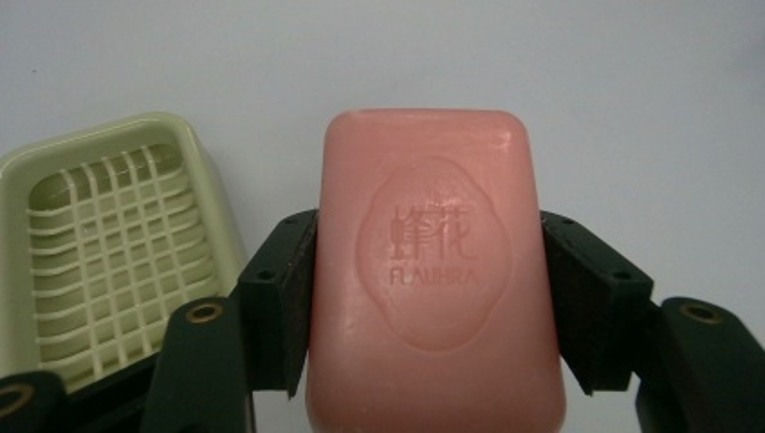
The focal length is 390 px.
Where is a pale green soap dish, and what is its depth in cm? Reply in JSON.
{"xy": [119, 248], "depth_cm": 16.9}
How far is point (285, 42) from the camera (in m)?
0.255
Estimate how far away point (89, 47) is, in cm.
24.3
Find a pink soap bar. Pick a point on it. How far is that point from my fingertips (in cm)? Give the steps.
Where the fingertips would meet: at (416, 242), depth ~ 11.4 cm
Pink soap bar: at (433, 359), depth ~ 7.3 cm
Forward = object depth - fingertip depth = 7.3 - 11.4 = -4.1 cm
Right of the fingertips ~ 0.0 cm
Down from the fingertips ~ 1.9 cm
Total distance = sqrt(forward**2 + right**2 + down**2) = sqrt((-4.1)**2 + 0.0**2 + 1.9**2) = 4.5 cm
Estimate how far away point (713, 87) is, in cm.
25.7
